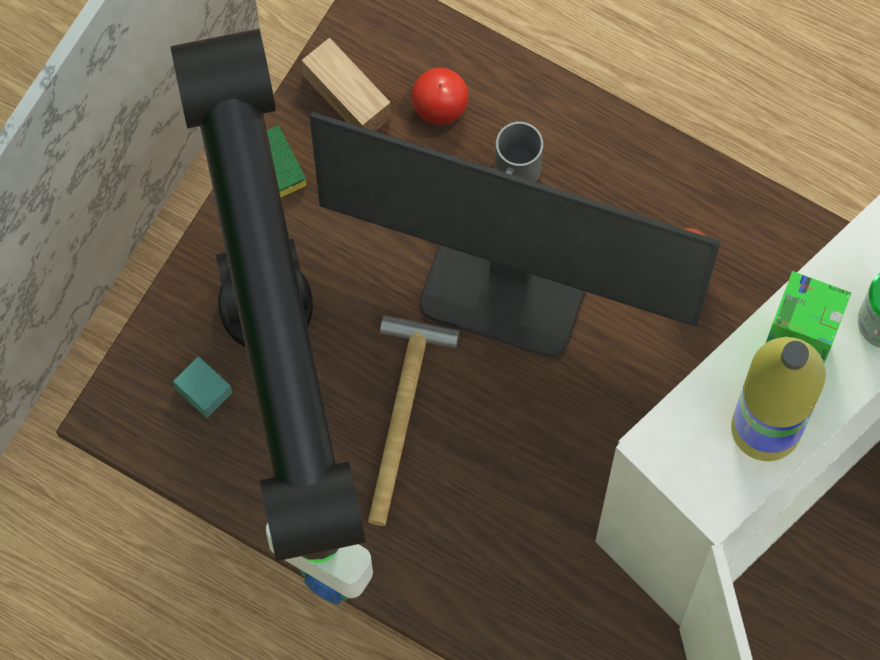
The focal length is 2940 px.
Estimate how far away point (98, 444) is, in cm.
415.4
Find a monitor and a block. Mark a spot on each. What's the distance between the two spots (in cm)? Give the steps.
Monitor: at (509, 239), depth ~ 402.6 cm
Block: at (345, 86), depth ~ 425.2 cm
Offset across the image ~ 32.4 cm
Depth offset = 425.2 - 402.6 = 22.6 cm
Total distance = sqrt(offset across the image**2 + depth offset**2) = sqrt(32.4**2 + 22.6**2) = 39.5 cm
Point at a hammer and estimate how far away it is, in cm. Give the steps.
Location: (403, 402)
Edges: (380, 525), (421, 323)
Size in pixels = sqrt((421 - 380)**2 + (525 - 323)**2) = 206 px
Real size ~ 29.8 cm
Distance = focal length * real size / size in pixels = 2940 * 29.8 / 206 = 425.3 cm
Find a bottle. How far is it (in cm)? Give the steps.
Location: (777, 398)
Edges: (743, 385), (811, 412)
Size in pixels = sqrt((811 - 743)**2 + (412 - 385)**2) = 73 px
Real size ~ 8.4 cm
Distance = focal length * real size / size in pixels = 2940 * 8.4 / 73 = 338.3 cm
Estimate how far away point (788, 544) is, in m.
4.111
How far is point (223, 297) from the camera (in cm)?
418.3
